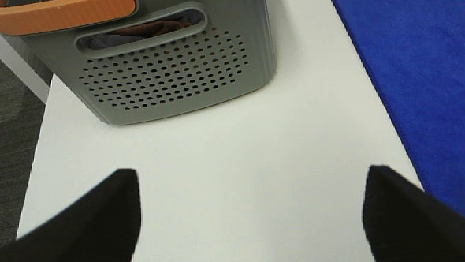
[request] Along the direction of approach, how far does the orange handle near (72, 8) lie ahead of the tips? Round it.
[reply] 22 cm
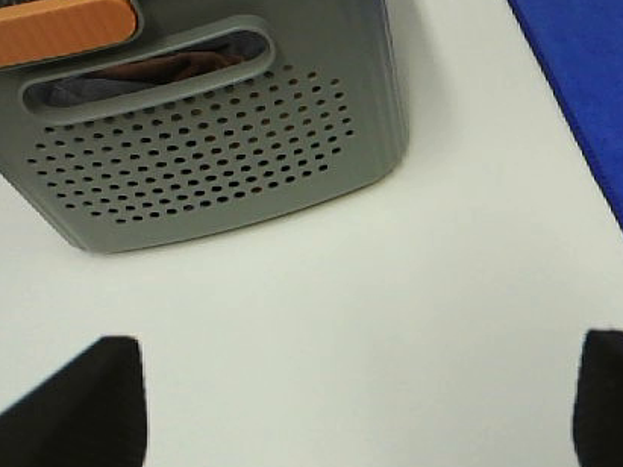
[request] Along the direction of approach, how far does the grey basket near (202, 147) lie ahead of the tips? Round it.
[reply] 28 cm
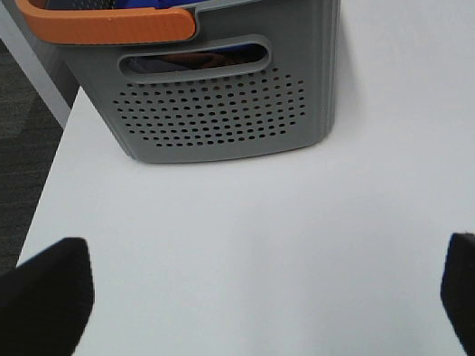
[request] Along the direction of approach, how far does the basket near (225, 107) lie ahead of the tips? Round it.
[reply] 29 cm
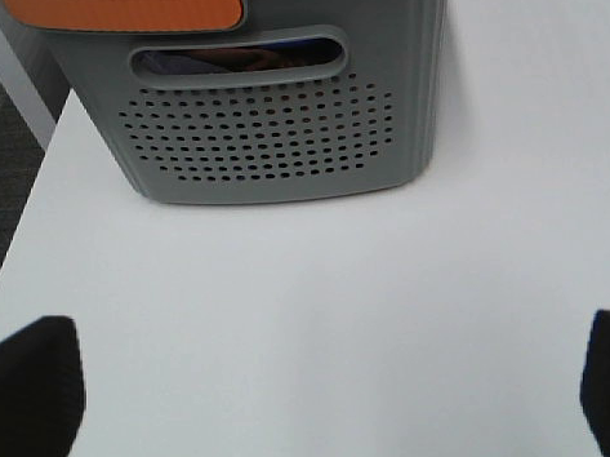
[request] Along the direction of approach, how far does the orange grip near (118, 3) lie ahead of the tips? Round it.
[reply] 23 cm
